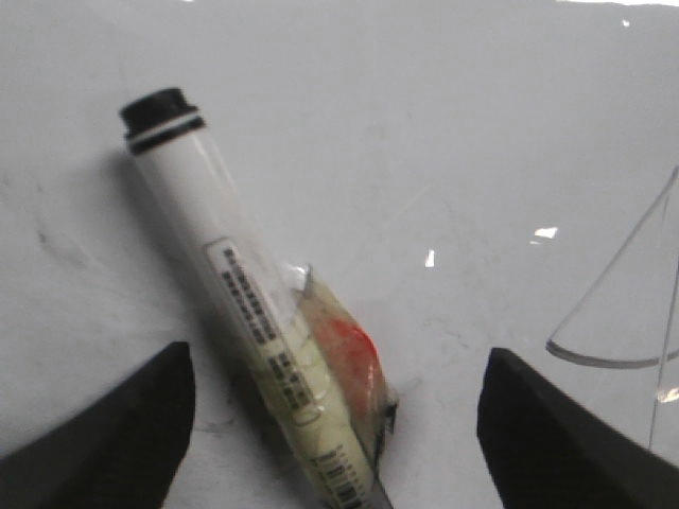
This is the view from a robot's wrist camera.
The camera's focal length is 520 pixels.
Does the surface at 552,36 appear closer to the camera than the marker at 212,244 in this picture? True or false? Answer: false
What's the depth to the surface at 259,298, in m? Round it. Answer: About 0.11 m from the camera.
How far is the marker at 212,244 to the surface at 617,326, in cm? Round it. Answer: My estimate is 15 cm.
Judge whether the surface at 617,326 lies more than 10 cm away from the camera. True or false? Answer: true
